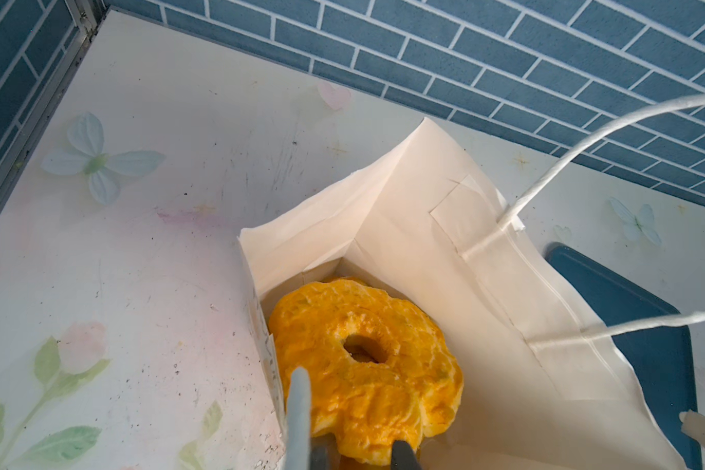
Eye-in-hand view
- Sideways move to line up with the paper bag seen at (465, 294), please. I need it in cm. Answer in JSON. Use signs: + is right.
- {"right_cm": 7.0}
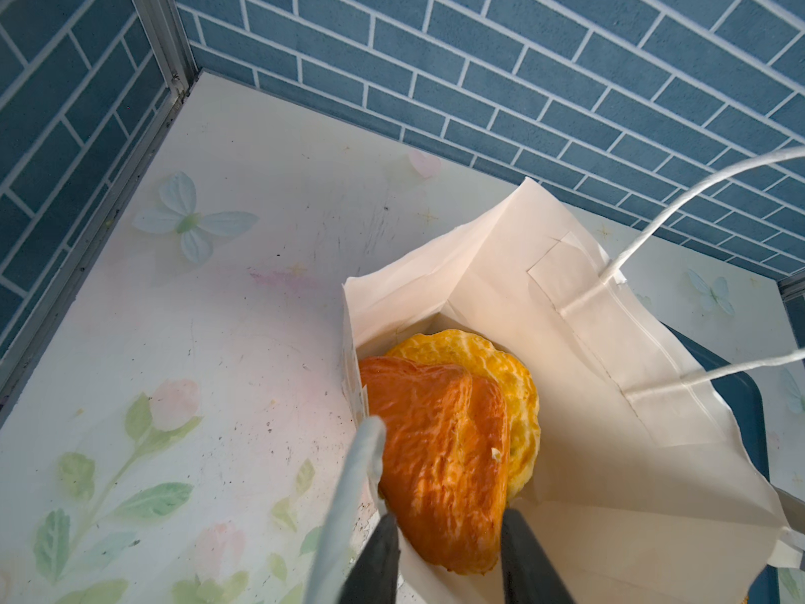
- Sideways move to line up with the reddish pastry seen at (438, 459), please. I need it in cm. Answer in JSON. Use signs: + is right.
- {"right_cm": -0.4}
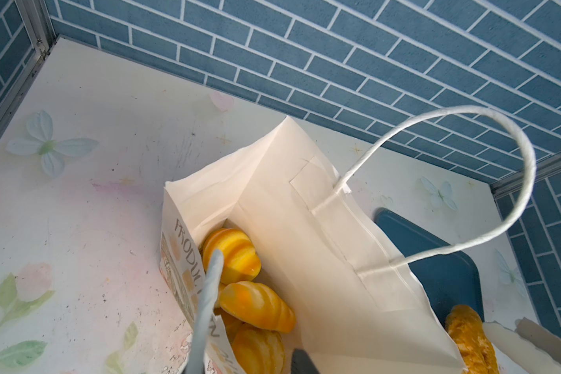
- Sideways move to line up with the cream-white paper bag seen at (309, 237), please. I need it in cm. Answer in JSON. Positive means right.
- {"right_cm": 6.1}
